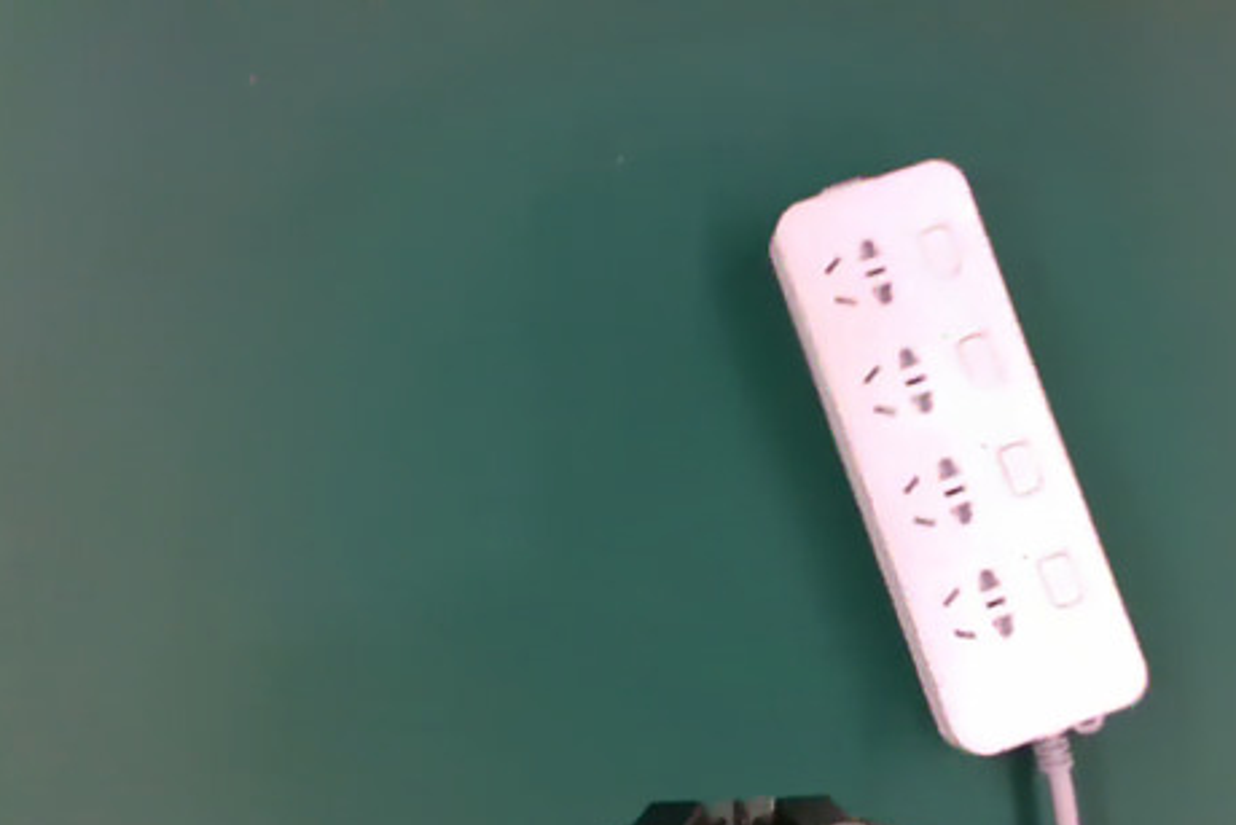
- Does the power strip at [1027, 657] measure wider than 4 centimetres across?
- yes
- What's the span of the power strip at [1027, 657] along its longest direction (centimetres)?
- 21 centimetres
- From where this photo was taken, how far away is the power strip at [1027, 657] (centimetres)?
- 43 centimetres
